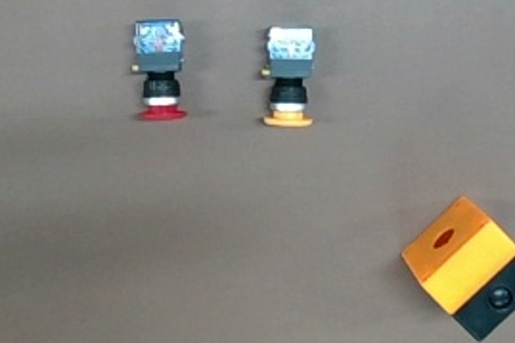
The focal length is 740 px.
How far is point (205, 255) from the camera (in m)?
0.616
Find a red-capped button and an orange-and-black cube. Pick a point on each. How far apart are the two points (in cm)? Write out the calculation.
Red-capped button: pixel (159, 71), depth ≈ 56.8 cm
Orange-and-black cube: pixel (471, 267), depth ≈ 54.4 cm
Difference across the image ≈ 27.4 cm
Depth difference = 56.8 − 54.4 = 2.4 cm
Straight-line distance = √(difference across the image² + depth difference²) = √(27.4² + 2.4²) = 27.5 cm
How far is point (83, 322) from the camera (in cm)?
62.1
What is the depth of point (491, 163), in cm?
61.2
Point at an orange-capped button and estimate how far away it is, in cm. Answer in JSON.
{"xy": [288, 75], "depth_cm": 57.2}
